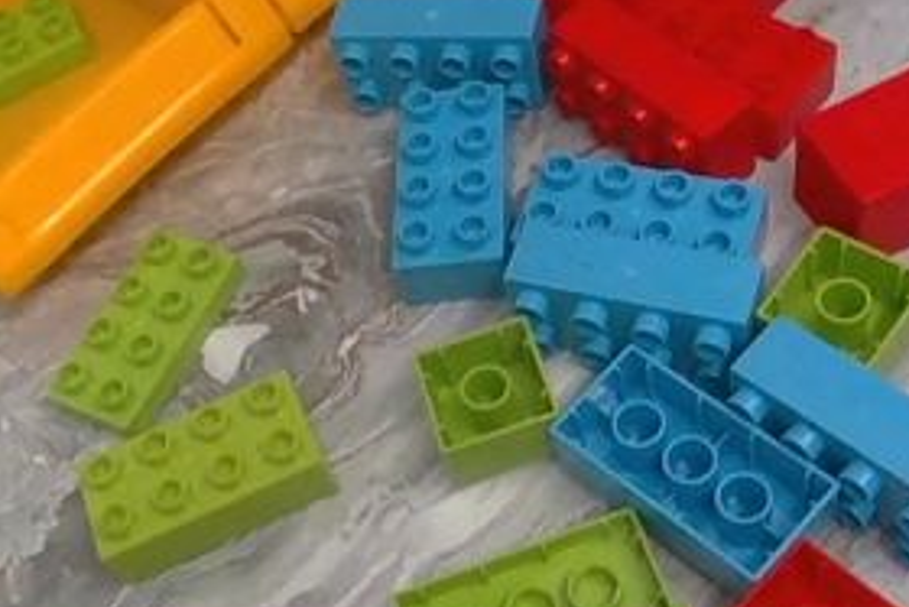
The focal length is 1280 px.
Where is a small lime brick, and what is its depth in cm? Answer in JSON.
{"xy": [27, 43], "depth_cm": 44.3}
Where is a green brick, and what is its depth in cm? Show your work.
Position in the image: (121, 381)
Endpoints: (91, 416), (210, 245)
Span in pixels = √((210 - 91)² + (416 - 245)²) = 208 px
Physical span ≈ 6.2 cm
Depth = focal length × physical span / span in pixels = 1280 × 6.2 / 208 = 38.2 cm
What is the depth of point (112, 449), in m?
0.347
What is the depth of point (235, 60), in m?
0.386
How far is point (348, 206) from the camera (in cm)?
39.3
